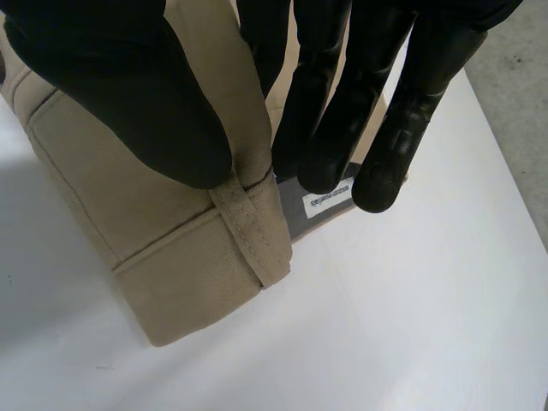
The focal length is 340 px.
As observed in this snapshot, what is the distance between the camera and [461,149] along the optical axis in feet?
1.618

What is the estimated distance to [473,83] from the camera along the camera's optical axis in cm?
62.5

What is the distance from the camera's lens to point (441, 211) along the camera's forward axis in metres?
0.392

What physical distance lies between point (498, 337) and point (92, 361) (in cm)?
43.7

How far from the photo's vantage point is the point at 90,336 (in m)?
0.150

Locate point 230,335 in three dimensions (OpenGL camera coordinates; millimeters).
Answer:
(-23, -75, -189)

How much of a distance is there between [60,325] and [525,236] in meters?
0.674

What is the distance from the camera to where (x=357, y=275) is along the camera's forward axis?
268mm

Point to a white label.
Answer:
(330, 199)

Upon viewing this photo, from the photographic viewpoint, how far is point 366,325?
0.848ft

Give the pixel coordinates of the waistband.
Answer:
[171, 257]

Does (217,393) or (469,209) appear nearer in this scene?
(217,393)

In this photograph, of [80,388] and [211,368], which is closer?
[80,388]

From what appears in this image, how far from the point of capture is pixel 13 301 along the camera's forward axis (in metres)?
0.138

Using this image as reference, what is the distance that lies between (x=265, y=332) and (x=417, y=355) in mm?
164

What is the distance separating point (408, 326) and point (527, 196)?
0.497 m

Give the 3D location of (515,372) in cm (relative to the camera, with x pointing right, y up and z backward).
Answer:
(29.0, -20.2, -39.7)

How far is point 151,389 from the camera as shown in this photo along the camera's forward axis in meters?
0.159
